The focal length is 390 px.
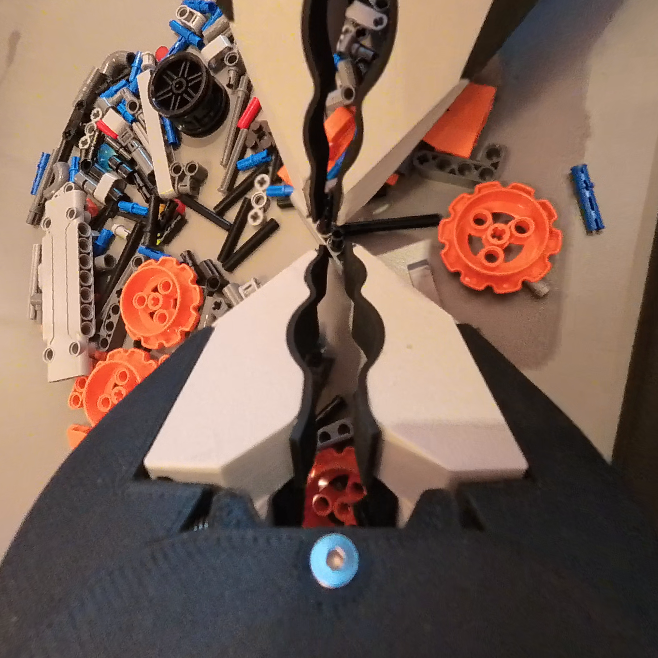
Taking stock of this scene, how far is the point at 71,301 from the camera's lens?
0.178 m

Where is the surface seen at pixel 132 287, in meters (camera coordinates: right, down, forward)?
(-0.087, -0.020, 0.173)

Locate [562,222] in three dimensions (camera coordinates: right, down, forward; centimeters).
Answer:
(8.4, -4.0, 13.5)

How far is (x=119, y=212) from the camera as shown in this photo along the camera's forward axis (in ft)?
0.620

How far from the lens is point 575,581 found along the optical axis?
5.4cm

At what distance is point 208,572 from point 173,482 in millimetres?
18

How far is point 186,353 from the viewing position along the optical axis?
8.8 centimetres

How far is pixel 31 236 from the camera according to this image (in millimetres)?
210

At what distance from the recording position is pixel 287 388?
0.262 ft

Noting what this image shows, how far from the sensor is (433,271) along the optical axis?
0.486ft

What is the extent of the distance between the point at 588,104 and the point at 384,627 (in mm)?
170

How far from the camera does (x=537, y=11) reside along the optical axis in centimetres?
13.9

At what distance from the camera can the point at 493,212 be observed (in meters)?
0.137

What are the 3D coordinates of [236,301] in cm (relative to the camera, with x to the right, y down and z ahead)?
(-3.9, -1.4, 16.4)
